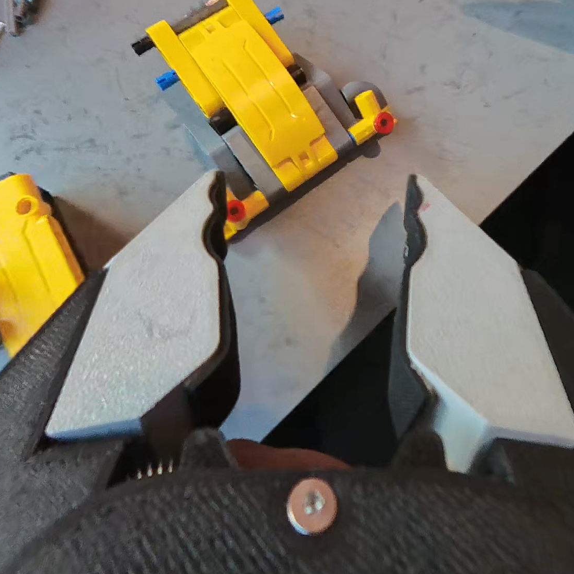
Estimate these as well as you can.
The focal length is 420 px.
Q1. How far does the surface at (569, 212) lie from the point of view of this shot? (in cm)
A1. Approximately 25.8cm.

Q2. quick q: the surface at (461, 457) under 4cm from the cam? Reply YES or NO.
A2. NO.

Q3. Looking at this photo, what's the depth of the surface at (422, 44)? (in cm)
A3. Approximately 16.8cm.

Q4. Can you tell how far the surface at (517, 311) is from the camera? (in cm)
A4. Approximately 8.0cm.

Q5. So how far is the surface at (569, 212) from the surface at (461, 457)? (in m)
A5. Approximately 0.258m.

